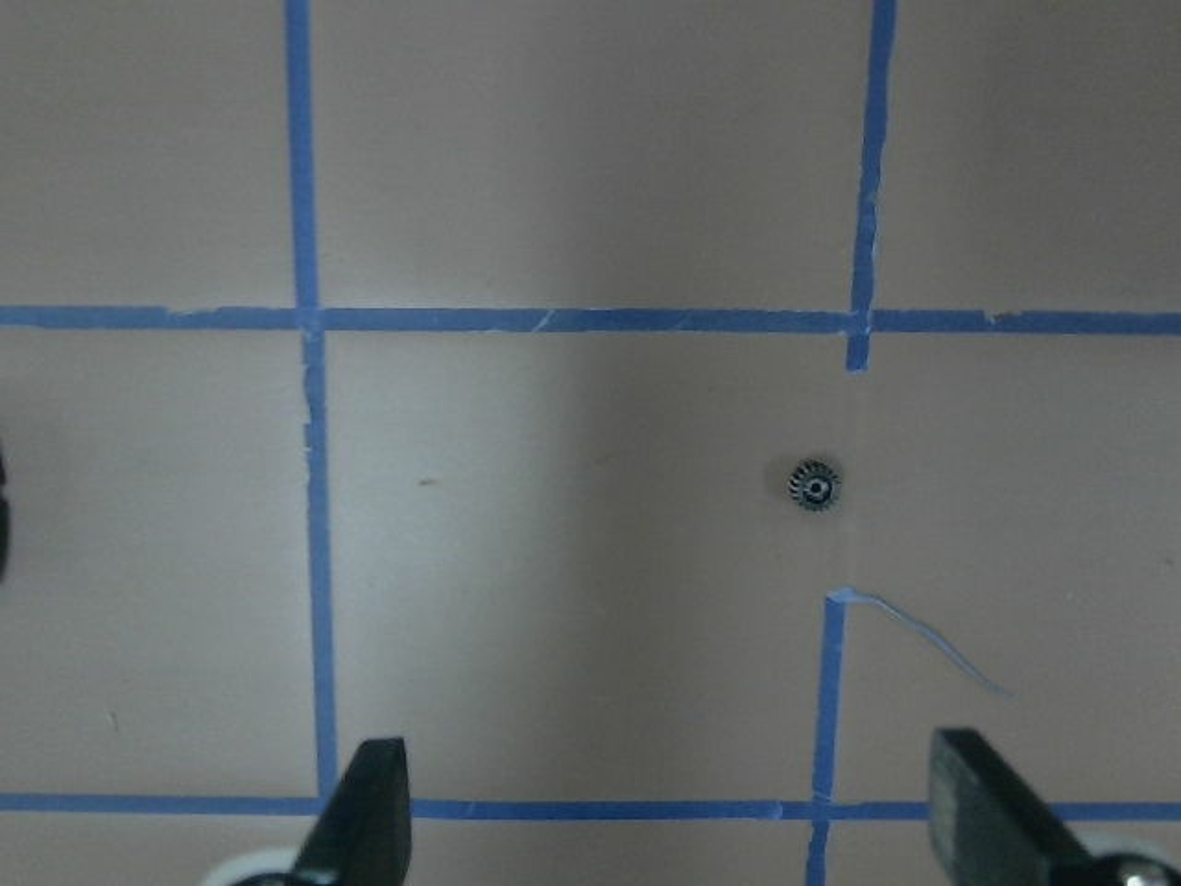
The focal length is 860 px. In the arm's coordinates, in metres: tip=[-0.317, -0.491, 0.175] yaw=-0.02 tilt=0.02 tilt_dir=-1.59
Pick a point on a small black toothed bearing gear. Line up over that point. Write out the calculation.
Small black toothed bearing gear: at (814, 488)
Going straight down, the gripper lands at: (626, 501)
Gap right in the image ≈ 0.086 m
Gap up in the image ≈ 0.005 m
Image right, in the arm's axes = (cos(yaw), sin(yaw)) = (cos(-0.02), sin(-0.02)) = (1.000, -0.020)
Image up, in the arm's axes = (-sin(yaw), cos(yaw)) = (0.020, 1.000)
Move = gap right × image right + gap up × image up = 0.086 × (1.000, -0.020) + 0.005 × (0.020, 1.000) = (0.086, 0.003) m
Target = tip + move = (-0.317, -0.491) + (0.086, 0.003) = (-0.231, -0.488) m
Length of the move = √(0.086² + 0.003²) = 0.086 m
Lined up before moving (within 0.02 m)? 0.086 ≥ 0.02, so no
